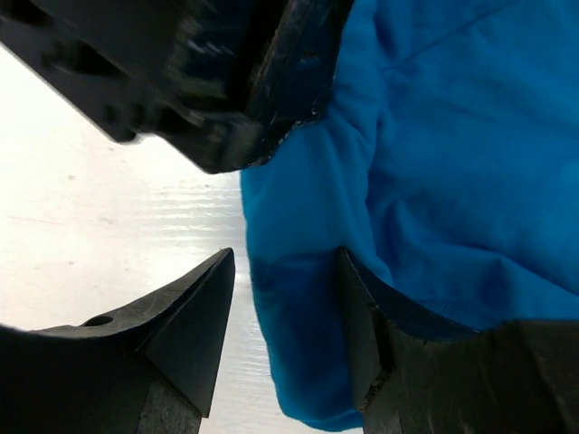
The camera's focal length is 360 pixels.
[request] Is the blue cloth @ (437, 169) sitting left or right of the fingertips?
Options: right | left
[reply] right
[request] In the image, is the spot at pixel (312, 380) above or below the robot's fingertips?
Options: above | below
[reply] below
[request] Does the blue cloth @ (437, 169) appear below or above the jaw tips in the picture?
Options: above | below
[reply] above
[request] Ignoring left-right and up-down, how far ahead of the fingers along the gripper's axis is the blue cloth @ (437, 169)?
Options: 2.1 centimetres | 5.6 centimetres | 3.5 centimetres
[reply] 3.5 centimetres
